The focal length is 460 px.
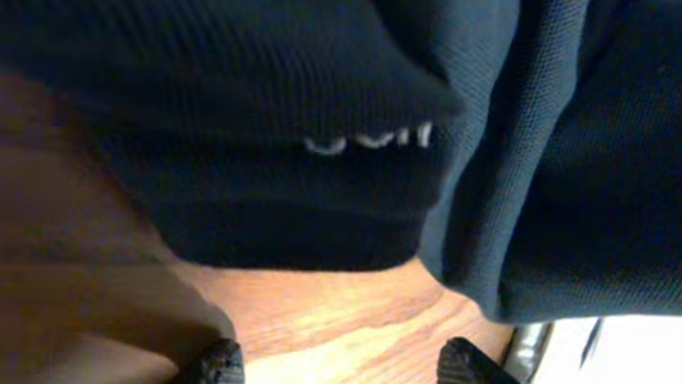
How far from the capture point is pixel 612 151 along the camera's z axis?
107 millimetres

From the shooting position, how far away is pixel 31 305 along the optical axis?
6.5 cm

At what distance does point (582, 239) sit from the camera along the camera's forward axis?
0.355 feet

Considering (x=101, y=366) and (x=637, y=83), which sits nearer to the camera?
(x=101, y=366)

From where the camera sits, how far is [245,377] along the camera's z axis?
104 millimetres

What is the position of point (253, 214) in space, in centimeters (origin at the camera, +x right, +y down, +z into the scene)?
(-1.4, 0.4, 7.3)

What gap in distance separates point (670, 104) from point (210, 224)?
0.337 ft

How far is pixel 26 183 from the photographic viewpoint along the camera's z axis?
6.1 cm

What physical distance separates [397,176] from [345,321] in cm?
7.3

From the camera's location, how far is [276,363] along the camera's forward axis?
112 millimetres

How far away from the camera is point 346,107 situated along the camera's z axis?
0.061 meters

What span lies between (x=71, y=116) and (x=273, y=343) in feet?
0.229

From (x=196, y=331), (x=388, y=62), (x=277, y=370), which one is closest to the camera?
(x=388, y=62)

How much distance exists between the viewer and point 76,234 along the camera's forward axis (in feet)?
0.222

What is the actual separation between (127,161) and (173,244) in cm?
1.7

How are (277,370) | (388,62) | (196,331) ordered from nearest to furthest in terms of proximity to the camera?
(388,62), (196,331), (277,370)

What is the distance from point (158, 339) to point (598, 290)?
9.8cm

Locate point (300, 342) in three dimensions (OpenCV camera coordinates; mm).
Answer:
(-11, 39, 118)

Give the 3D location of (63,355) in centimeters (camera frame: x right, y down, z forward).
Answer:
(-4.4, 2.6, 7.1)

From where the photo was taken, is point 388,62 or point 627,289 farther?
point 627,289

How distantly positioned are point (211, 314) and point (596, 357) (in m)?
0.349

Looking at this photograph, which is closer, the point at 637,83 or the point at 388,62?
the point at 388,62

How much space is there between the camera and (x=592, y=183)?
0.357 ft
